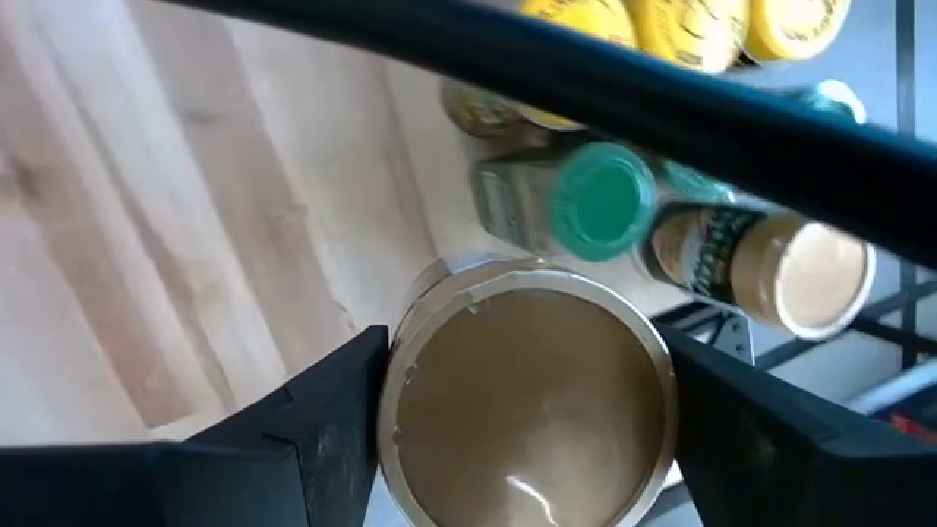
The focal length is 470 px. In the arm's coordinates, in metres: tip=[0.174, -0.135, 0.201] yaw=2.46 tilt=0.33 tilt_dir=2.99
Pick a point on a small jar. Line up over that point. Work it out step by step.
Small jar: pixel (564, 199)
Spot straight below the gripper: (522, 347)
Offset right in the picture ≈ 0.040 m
Offset up in the picture ≈ 0.030 m
Picture right, in the arm's axes = (cos(yaw), sin(yaw)) = (cos(2.46), sin(2.46)) = (-0.777, 0.630)
Picture up, in the arm's axes = (-sin(yaw), cos(yaw)) = (-0.630, -0.777)
Move = offset right × picture right + offset up × picture up = 0.040 × (-0.777, 0.630) + 0.030 × (-0.630, -0.777) = (-0.050, 0.002) m
New position = tip + move = (0.174, -0.135) + (-0.050, 0.002) = (0.124, -0.133) m
Length of the move = √((-0.050)² + 0.002²) = 0.050 m
Lined up before the move (within 0.02 m)? 0.050 ≥ 0.02, so no
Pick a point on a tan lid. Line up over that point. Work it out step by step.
Tan lid: pixel (801, 264)
Spot straight below the gripper: (522, 347)
Offset right in the picture ≈ 0.157 m
Offset up in the picture ≈ 0.000 m
Picture right, in the arm's axes = (cos(yaw), sin(yaw)) = (cos(2.46), sin(2.46)) = (-0.777, 0.630)
Picture up, in the arm's axes = (-sin(yaw), cos(yaw)) = (-0.630, -0.777)
Move = offset right × picture right + offset up × picture up = 0.157 × (-0.777, 0.630) + 0.000 × (-0.630, -0.777) = (-0.122, 0.099) m
New position = tip + move = (0.174, -0.135) + (-0.122, 0.099) = (0.052, -0.036) m
Length of the move = √((-0.122)² + 0.099²) = 0.157 m
Lined up before the move (within 0.02 m)? 0.157 ≥ 0.02, so no
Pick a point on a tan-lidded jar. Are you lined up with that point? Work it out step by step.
Tan-lidded jar: pixel (772, 264)
Spot straight below the gripper: (522, 347)
Offset right in the picture ≈ 0.146 m
Offset up in the picture ≈ 0.000 m
Picture right, in the arm's axes = (cos(yaw), sin(yaw)) = (cos(2.46), sin(2.46)) = (-0.777, 0.630)
Picture up, in the arm's axes = (-sin(yaw), cos(yaw)) = (-0.630, -0.777)
Move = offset right × picture right + offset up × picture up = 0.146 × (-0.777, 0.630) + 0.000 × (-0.630, -0.777) = (-0.113, 0.092) m
New position = tip + move = (0.174, -0.135) + (-0.113, 0.092) = (0.061, -0.043) m
Length of the move = √((-0.113)² + 0.092²) = 0.146 m
Lined up (within 0.02 m)? 0.146 ≥ 0.02, so no
